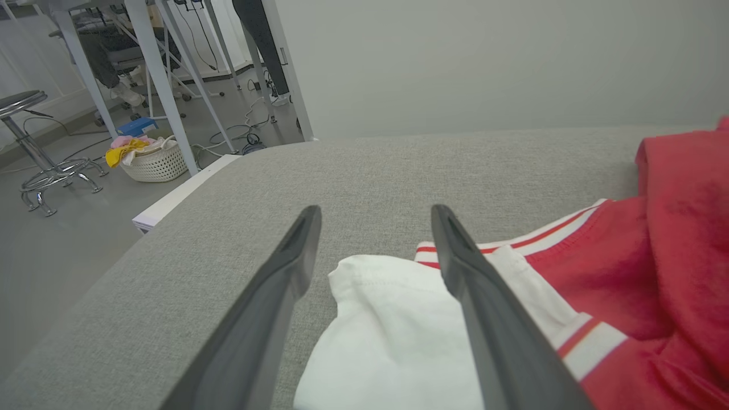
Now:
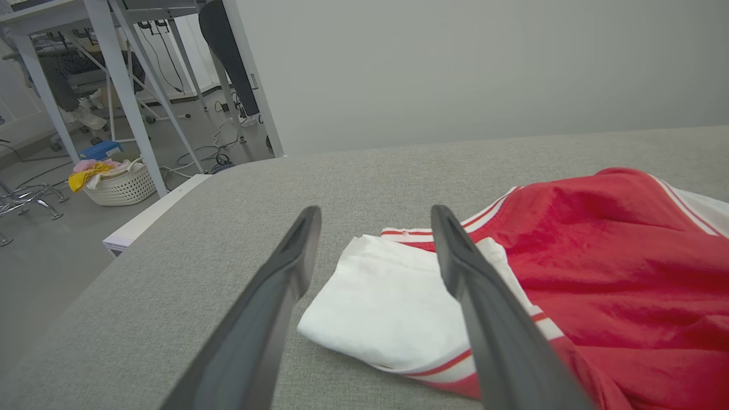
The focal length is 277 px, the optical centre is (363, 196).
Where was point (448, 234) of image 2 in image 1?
on the gripper
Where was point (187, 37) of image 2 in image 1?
[221, 13]
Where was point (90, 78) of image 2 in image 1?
[129, 55]
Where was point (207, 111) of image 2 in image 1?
[240, 90]
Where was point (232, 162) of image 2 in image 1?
[263, 142]
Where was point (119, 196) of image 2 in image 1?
[154, 172]
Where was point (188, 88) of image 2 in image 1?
[222, 66]
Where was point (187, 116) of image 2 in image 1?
[220, 94]
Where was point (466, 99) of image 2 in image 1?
[526, 78]
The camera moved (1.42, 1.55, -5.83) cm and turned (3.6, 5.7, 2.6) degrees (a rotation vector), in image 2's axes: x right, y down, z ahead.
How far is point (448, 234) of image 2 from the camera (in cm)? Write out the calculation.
Match in image 1: it moves with the camera, so can't triangulate
Depth ≈ 8.8 cm
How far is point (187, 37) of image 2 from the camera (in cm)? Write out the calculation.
Match in image 1: (221, 13)
Lens distortion: small
Without the rotation = (221, 13) rotated by (-3.6, -5.7, -2.6) degrees = (183, 35)
Shift in x = 183 - 187 = -4 px, too small to triangulate
Depth ≈ 249.3 cm
